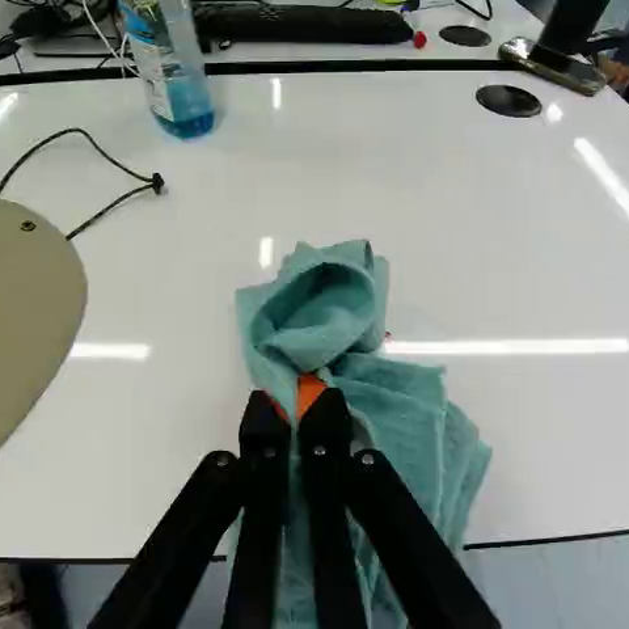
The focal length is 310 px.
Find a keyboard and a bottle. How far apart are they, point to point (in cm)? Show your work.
Keyboard: at (220, 20), depth ≈ 49.8 cm
Bottle: at (159, 25), depth ≈ 30.0 cm
Offset across the image ≈ 20.1 cm
Depth offset = 49.8 - 30.0 = 19.8 cm
Total distance = sqrt(offset across the image^2 + depth offset^2) = sqrt(20.1^2 + 19.8^2) = 28.2 cm
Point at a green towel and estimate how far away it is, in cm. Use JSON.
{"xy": [316, 320], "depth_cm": 16.3}
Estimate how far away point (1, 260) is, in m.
0.268
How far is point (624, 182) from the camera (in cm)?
34.5
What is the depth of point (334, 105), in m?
0.426
